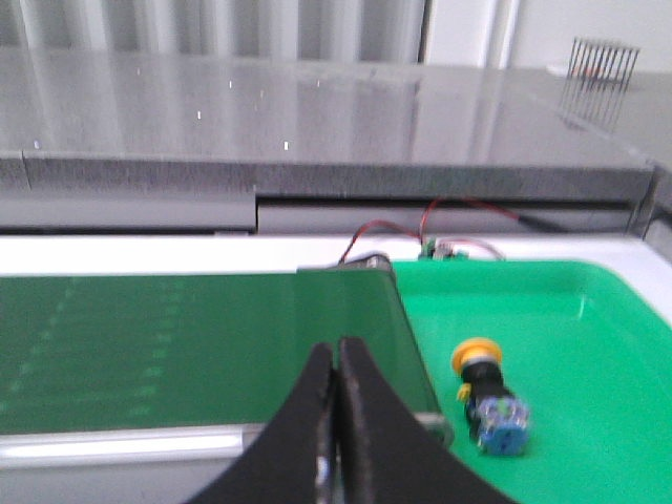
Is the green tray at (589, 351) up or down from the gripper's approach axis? It's down in the gripper's frame.
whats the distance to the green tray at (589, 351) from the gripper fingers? The green tray at (589, 351) is 39.0 cm away.
